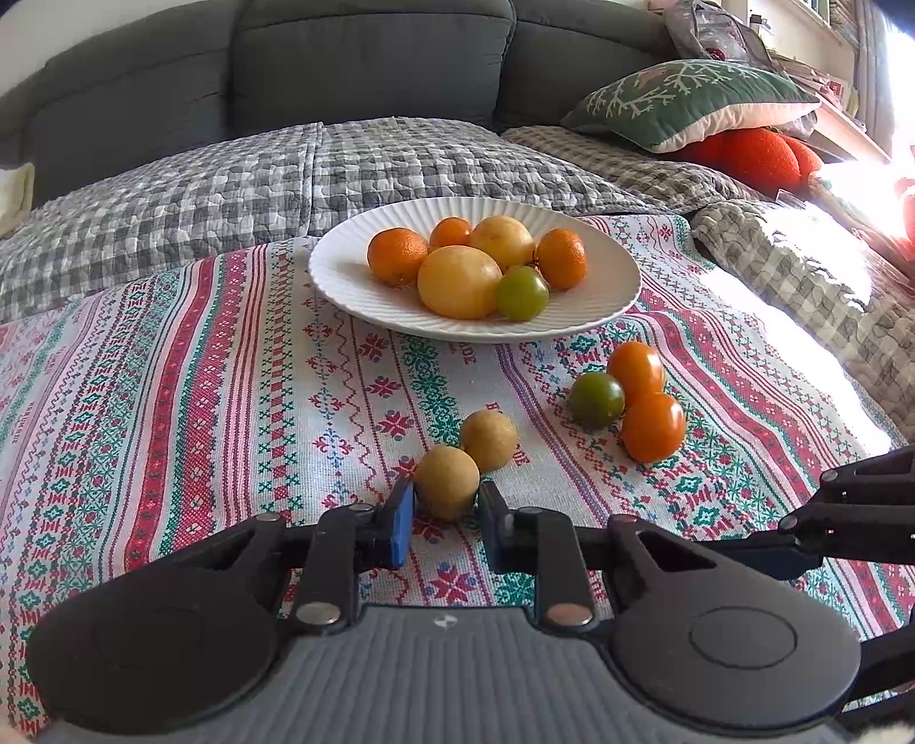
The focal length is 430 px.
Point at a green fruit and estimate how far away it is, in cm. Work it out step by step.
Location: (595, 396)
Edge pixels: (596, 371), (596, 428)
Apparent span = 428 - 371 = 57 px
True span ≈ 2.7 cm
Depth = focal length * true span / apparent span = 430 * 2.7 / 57 = 20.4 cm
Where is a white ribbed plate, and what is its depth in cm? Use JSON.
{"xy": [338, 267], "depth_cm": 25.3}
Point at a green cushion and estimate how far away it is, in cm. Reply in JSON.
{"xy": [665, 107], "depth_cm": 43.6}
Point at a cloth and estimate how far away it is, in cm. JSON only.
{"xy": [170, 406], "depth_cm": 19.4}
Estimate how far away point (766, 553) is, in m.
0.104
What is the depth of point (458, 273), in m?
0.234
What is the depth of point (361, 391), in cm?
21.8
